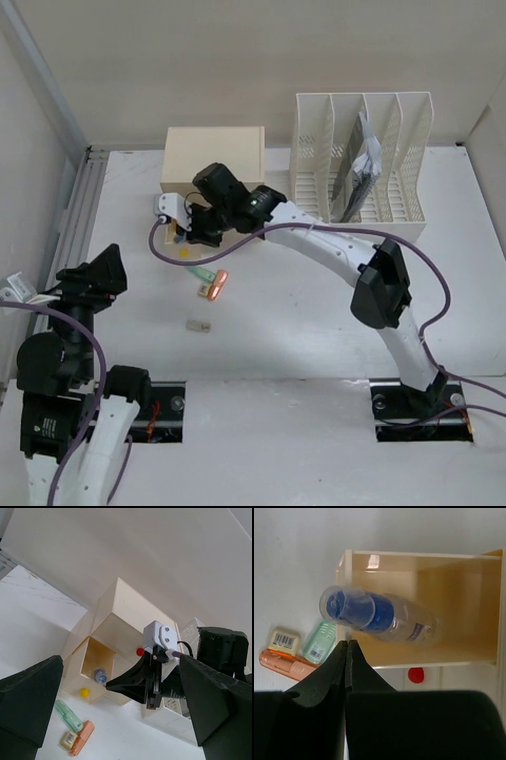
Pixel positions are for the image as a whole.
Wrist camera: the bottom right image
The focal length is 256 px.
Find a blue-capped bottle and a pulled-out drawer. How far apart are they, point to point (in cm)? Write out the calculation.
Blue-capped bottle: at (376, 614), depth ≈ 14.2 cm
Pulled-out drawer: at (421, 557), depth ≈ 17.2 cm
Gap across the image ≈ 5.1 cm
Depth gap = 17.2 - 14.2 = 3.0 cm
Total distance = √(gap across the image² + depth gap²) = √(5.1² + 3.0²) = 5.9 cm
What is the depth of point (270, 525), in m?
0.285
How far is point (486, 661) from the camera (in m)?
0.172
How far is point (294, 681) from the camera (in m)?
0.294
